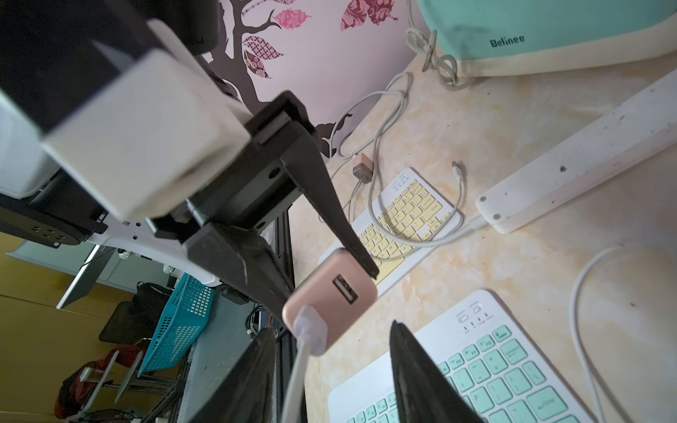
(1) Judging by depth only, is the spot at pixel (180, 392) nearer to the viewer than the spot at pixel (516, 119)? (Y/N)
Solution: N
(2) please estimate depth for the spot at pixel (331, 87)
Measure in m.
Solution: 0.638 m
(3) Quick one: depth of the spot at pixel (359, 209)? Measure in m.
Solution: 0.474 m
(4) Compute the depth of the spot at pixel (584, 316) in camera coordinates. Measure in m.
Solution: 0.192 m
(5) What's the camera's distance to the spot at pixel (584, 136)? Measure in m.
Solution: 0.225 m
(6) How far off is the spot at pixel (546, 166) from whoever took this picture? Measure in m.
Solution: 0.237 m
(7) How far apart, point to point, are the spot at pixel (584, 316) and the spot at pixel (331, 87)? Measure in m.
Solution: 0.618 m
